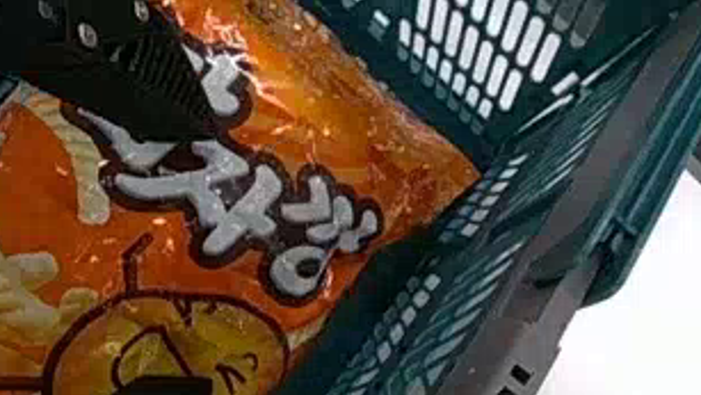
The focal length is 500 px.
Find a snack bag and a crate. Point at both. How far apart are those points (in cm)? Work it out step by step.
Snack bag: pixel (174, 254), depth ≈ 17.5 cm
Crate: pixel (567, 85), depth ≈ 21.3 cm
Difference in the image plane ≈ 16.9 cm
Depth difference = 21.3 - 17.5 = 3.8 cm
Straight-line distance = √(difference in the image plane² + depth difference²) = √(16.9² + 3.8²) = 17.3 cm
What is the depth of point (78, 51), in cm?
10.1
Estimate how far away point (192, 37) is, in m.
0.180
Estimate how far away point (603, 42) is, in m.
0.190
